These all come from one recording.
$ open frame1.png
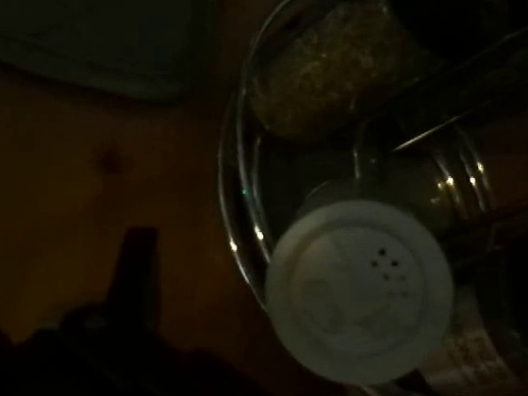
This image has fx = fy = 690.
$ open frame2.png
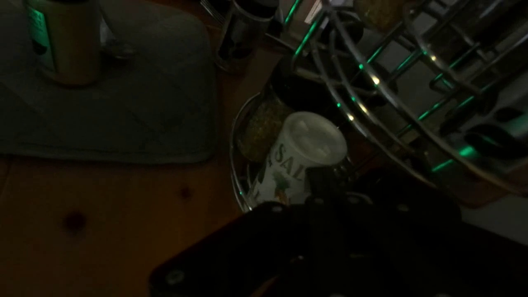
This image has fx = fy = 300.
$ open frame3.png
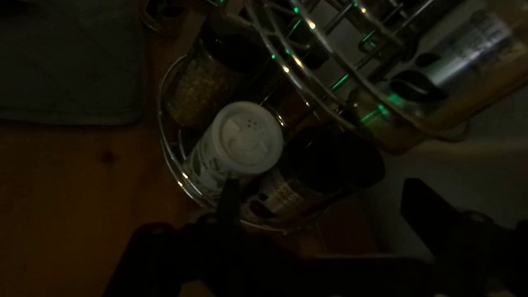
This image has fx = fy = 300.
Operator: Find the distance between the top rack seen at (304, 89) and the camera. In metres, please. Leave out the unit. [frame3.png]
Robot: 0.140
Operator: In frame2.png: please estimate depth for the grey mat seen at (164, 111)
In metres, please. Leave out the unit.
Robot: 0.270
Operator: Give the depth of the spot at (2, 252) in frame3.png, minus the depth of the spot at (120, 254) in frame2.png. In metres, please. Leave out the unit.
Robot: -0.039
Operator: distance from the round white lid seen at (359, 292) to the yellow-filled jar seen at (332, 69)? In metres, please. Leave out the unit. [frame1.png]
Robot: 0.075
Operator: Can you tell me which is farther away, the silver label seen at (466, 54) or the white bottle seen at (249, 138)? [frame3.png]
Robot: white bottle
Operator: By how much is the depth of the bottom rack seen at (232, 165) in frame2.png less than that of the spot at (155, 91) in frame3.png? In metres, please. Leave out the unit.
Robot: 0.048
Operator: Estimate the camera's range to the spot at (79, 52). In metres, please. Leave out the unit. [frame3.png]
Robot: 0.242
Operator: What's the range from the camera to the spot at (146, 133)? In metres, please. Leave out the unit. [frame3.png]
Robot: 0.247
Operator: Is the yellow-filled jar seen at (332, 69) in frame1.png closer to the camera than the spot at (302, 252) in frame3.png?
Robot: yes
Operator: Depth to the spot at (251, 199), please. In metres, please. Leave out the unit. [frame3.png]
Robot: 0.205
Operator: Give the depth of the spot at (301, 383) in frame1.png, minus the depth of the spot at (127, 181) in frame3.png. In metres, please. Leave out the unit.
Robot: 0.035
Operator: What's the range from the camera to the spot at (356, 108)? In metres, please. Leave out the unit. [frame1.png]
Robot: 0.226
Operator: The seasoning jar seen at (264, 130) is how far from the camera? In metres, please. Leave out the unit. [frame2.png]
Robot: 0.223
